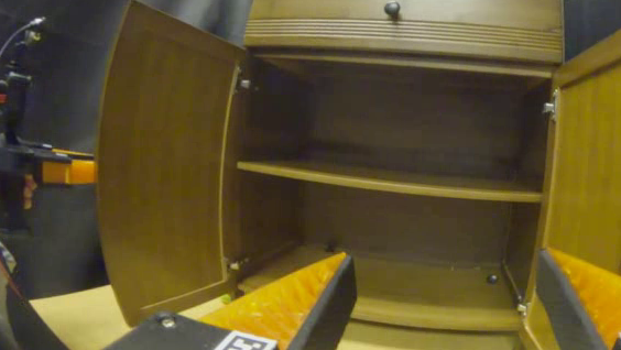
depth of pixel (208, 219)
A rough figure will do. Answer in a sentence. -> Looking through the camera, pixel (208, 219) is about 60 cm away.
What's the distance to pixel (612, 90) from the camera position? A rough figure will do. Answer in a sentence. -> The distance between the lens and pixel (612, 90) is 25 cm.
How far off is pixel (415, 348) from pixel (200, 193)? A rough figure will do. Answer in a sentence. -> Measured point to point, pixel (200, 193) and pixel (415, 348) are 50 cm apart.
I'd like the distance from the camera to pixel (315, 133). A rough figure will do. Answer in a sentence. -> In camera coordinates, pixel (315, 133) has a depth of 94 cm.
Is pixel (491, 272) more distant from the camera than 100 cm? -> Nope
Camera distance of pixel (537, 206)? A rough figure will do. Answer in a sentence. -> The range from the camera to pixel (537, 206) is 55 cm.
